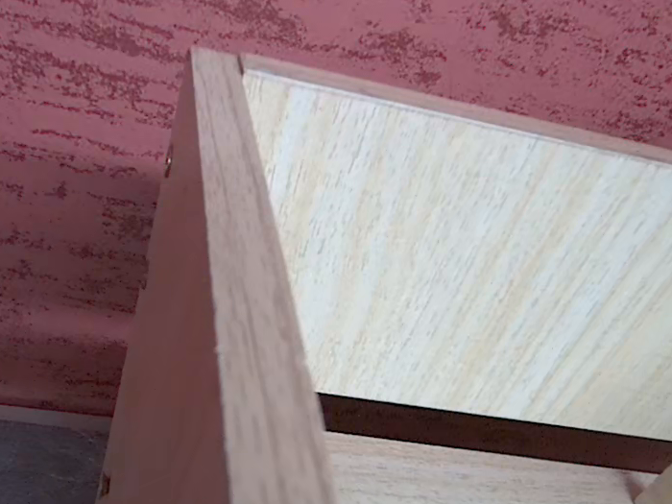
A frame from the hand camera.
Operator: Please determine how far apart the spot at pixel (590,324) and the spot at pixel (190,158) are.
[A] 13.6 cm
[B] 104.5 cm
[C] 53.0 cm
[D] 26.8 cm
Robot: A
Operator: What's the distance to the spot at pixel (433,1) from the camera position?
[A] 40.0 cm
[B] 61.1 cm
Robot: A
Operator: Which would the camera see as farther away: the spot at pixel (39,290) or the spot at pixel (438,452)?
[A] the spot at pixel (39,290)
[B] the spot at pixel (438,452)
Robot: A
Operator: Guess how far the spot at pixel (590,324) is from the lens.
[A] 20.4 cm
[B] 9.9 cm
[C] 2.3 cm
[D] 4.8 cm
Robot: A
Operator: Quick one: depth of the spot at pixel (275,112)?
[A] 14.6 cm
[B] 8.2 cm
Robot: A
